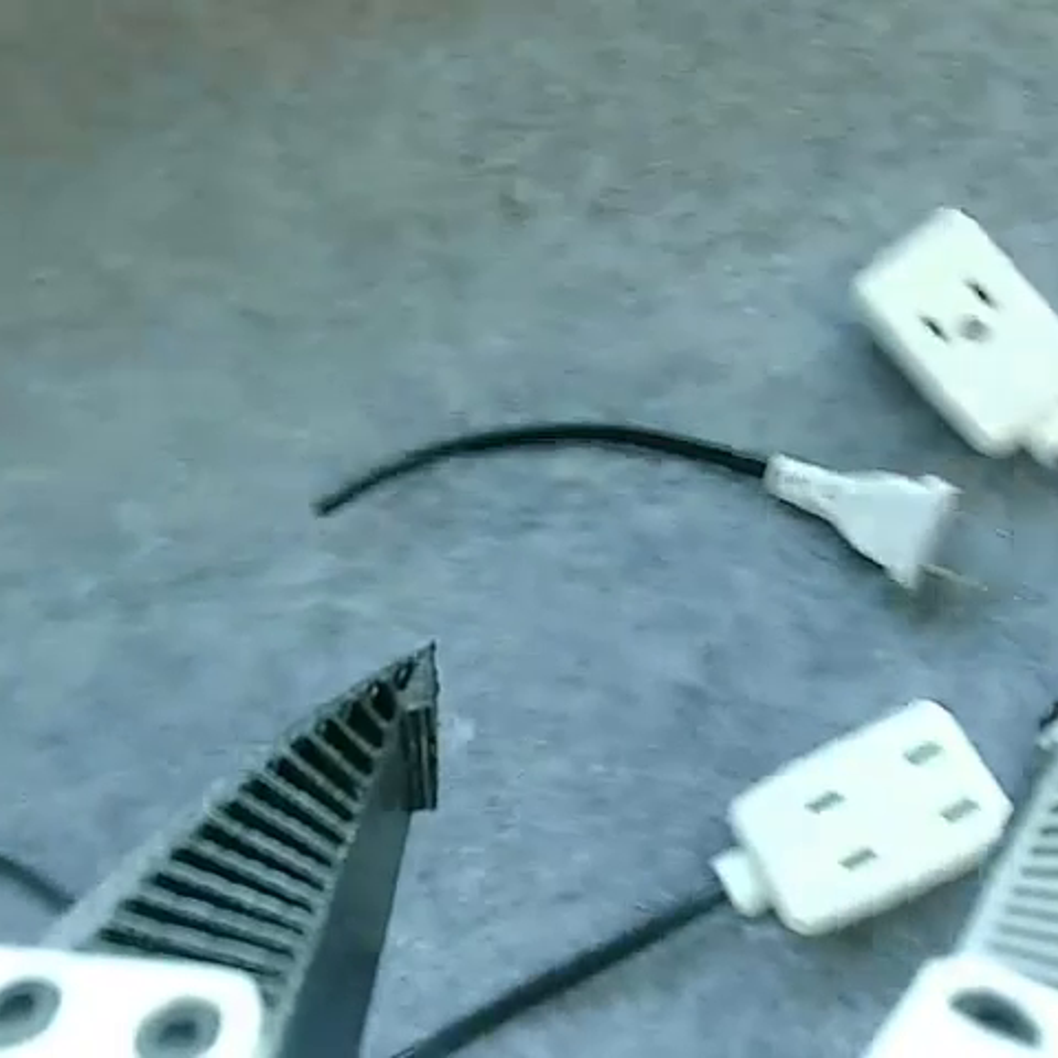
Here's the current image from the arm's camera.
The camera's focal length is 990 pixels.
what length is the flat white three-outlet socket block
A) 0.7 centimeters
B) 2.8 centimeters
C) 5.6 centimeters
D) 1.4 centimeters
Answer: C
Figure out whether the white two-prong plug or the flat white three-outlet socket block is nearer the camera.
A) the white two-prong plug
B) the flat white three-outlet socket block
Answer: B
